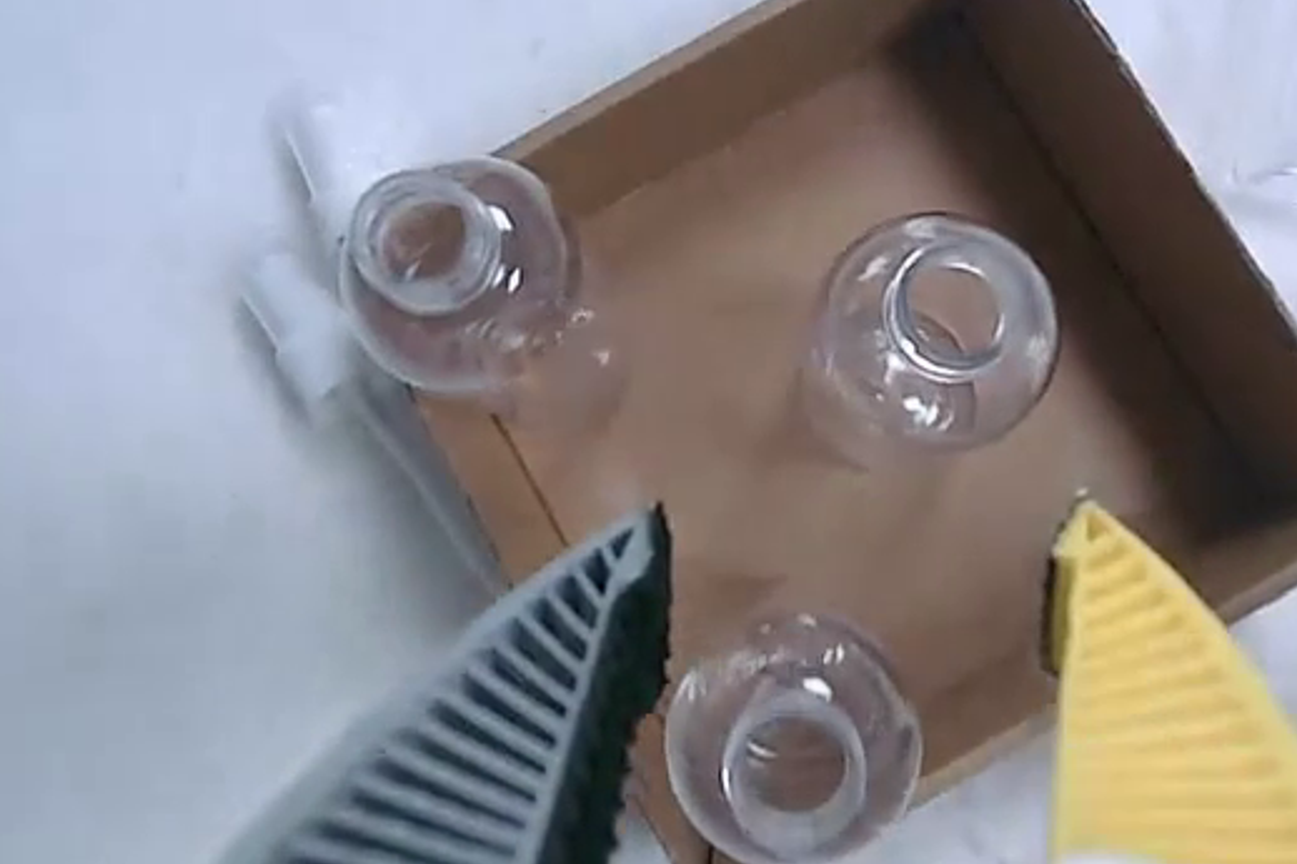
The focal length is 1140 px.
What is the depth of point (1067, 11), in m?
0.224
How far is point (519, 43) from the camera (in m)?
0.277
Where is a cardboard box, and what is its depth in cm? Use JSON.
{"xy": [937, 76], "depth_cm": 27.0}
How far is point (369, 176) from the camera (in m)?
0.264
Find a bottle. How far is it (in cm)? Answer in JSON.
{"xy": [932, 354], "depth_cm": 16.1}
